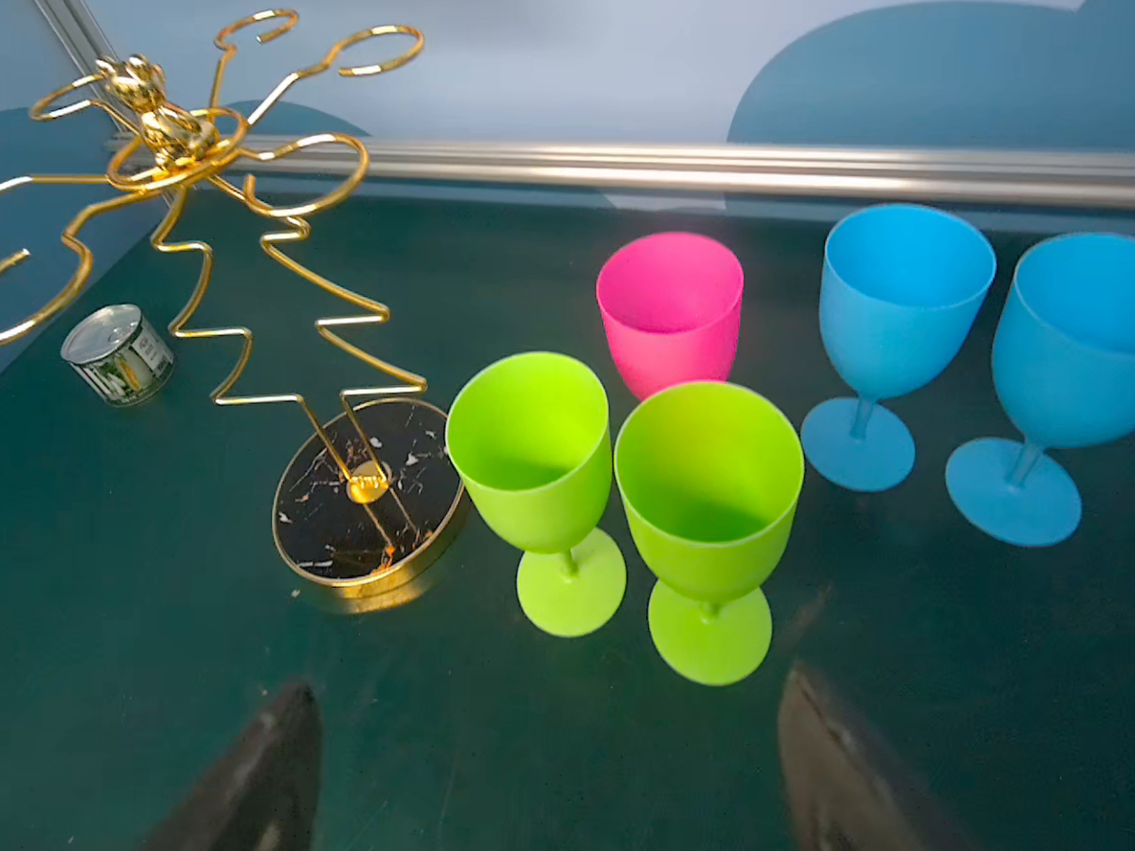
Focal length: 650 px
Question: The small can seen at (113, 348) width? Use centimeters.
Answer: 9.6 centimeters.

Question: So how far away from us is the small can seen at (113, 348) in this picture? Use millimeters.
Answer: 610 millimeters.

